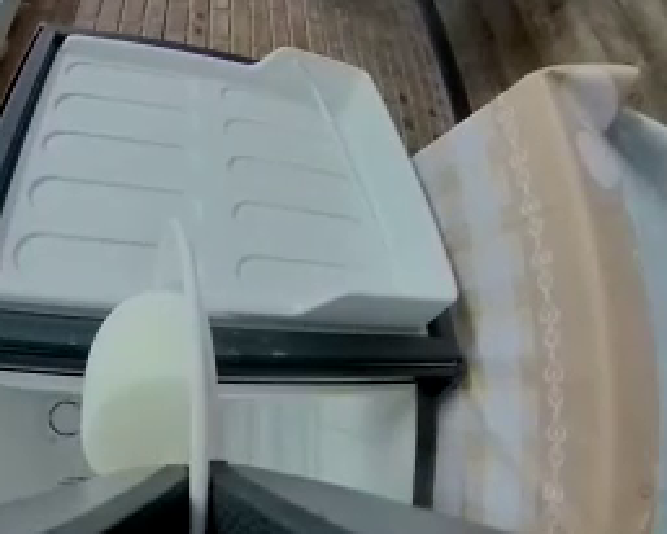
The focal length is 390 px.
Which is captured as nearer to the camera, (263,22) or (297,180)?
(297,180)

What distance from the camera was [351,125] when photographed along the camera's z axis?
484mm

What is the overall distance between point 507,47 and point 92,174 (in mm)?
1466

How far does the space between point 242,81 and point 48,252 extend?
0.315 meters

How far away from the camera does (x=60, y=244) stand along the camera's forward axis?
23.7cm

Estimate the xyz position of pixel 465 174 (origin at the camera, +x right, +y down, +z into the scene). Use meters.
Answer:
(0.150, -0.101, 0.455)

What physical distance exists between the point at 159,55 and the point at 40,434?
487 mm

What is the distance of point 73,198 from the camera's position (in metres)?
0.260

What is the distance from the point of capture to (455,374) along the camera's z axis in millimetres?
408

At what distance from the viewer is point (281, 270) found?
34.1 centimetres

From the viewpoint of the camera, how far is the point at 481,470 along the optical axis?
392 millimetres

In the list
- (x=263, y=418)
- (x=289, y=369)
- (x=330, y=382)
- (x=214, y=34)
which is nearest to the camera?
(x=289, y=369)

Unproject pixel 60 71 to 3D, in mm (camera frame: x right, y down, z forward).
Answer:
(-262, -210, 311)

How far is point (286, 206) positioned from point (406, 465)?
1.003 feet

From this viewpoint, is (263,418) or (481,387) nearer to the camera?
(481,387)

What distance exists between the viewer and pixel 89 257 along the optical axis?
24.5 cm

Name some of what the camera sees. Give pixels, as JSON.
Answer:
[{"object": "plate", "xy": [195, 304]}]

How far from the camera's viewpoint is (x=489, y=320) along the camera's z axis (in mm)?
415
